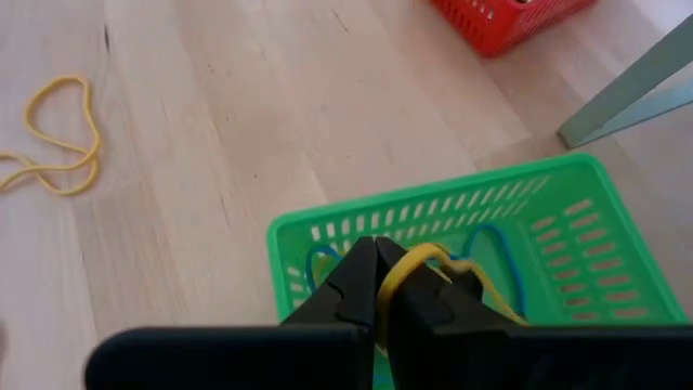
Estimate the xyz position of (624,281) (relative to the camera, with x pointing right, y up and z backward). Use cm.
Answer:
(12.2, -3.8, -15.2)

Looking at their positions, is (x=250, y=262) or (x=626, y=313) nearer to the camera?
(x=626, y=313)

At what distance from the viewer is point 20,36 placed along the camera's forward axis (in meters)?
0.259

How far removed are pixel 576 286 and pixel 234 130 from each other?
0.217 metres

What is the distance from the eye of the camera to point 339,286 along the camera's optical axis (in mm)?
72

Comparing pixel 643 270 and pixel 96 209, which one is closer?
pixel 643 270

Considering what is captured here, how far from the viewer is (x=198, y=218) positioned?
20.9 centimetres

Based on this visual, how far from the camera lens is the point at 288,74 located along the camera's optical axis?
0.813ft

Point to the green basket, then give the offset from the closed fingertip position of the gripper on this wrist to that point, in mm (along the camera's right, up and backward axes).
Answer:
(324, 221), offset (-20, 6, -47)

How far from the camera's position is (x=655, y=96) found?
243mm

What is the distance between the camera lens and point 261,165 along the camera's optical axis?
0.729 feet

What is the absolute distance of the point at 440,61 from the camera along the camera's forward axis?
9.98 inches

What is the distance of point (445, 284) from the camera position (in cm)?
7.3

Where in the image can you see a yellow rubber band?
(417, 260)

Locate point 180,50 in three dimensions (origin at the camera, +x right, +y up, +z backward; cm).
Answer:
(-12.0, 10.4, -25.5)

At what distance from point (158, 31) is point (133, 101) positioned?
0.062 m

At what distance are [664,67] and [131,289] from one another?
28.7cm

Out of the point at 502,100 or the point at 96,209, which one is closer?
the point at 96,209

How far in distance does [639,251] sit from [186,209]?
0.227 meters
